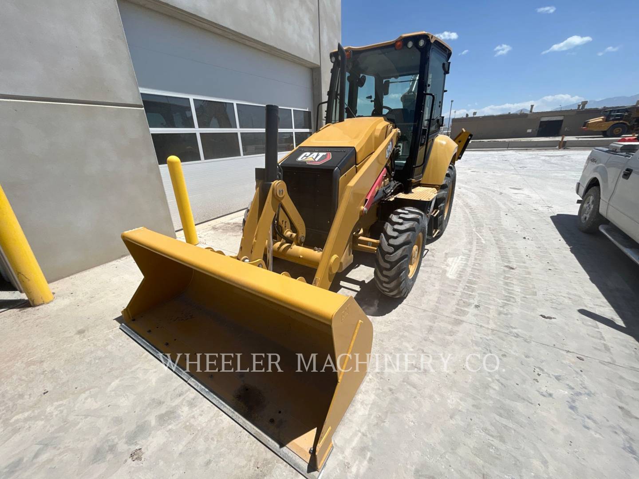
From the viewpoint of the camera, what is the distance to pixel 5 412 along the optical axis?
2.07 metres

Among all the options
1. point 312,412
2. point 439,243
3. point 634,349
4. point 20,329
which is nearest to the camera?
point 312,412

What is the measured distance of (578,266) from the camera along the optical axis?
3.90 m

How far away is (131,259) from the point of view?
446 centimetres

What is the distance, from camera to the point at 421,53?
360 cm

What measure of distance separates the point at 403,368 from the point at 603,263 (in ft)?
12.4

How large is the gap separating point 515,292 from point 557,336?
2.53ft

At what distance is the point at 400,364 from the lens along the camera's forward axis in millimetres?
2379

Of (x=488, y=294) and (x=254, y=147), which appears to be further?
(x=254, y=147)

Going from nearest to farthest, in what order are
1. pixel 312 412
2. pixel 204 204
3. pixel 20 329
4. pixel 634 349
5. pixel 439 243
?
1. pixel 312 412
2. pixel 634 349
3. pixel 20 329
4. pixel 439 243
5. pixel 204 204

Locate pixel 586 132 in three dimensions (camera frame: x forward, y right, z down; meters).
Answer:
(30.11, 29.34, -11.71)

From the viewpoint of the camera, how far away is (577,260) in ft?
13.4

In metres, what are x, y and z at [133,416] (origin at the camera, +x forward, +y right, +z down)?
(2.00, -1.36, 1.29)

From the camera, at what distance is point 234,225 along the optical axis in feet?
19.9

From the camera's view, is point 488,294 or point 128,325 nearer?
point 128,325

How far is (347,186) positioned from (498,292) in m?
2.33

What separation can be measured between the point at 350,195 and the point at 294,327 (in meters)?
1.34

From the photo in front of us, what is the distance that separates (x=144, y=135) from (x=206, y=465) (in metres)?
4.69

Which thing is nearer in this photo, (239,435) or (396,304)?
(239,435)

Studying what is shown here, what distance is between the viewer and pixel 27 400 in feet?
7.06

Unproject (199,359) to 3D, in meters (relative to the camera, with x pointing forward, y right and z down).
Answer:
(2.29, -1.00, 1.00)

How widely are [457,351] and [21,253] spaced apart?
4.79 m

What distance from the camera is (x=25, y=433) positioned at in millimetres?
1915
